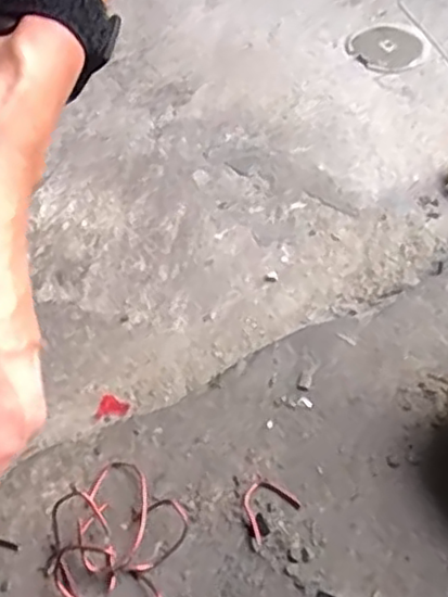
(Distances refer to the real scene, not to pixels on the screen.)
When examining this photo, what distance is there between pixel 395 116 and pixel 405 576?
316mm

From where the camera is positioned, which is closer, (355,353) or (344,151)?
(355,353)

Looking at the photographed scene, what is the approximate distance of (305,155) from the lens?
46.9cm

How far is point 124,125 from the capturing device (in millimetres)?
495

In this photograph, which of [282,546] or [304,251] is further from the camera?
[304,251]

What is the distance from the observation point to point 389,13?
548mm

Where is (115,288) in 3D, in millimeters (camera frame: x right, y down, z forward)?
(-63, -6, 415)

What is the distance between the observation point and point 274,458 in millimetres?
302

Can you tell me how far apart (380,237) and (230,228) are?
3.46 inches

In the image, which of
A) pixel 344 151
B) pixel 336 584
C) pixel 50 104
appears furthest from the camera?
pixel 344 151

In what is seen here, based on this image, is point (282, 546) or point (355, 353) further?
point (355, 353)

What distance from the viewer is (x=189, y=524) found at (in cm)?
28.8

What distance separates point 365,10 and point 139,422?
40.0 cm

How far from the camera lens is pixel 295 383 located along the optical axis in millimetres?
321

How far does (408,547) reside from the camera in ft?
0.93

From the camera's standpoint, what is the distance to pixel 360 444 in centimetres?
30.7

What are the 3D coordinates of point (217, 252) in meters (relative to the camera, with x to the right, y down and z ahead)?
(-0.004, -0.028, 0.428)

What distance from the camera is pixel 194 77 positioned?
1.701 feet

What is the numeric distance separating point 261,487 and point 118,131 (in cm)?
28.7

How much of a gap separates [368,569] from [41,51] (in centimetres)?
21.8

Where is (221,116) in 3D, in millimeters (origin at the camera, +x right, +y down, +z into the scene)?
(-2, -127, 496)

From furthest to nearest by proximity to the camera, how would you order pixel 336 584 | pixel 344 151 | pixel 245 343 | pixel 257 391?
pixel 344 151 → pixel 245 343 → pixel 257 391 → pixel 336 584

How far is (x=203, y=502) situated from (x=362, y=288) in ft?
0.56
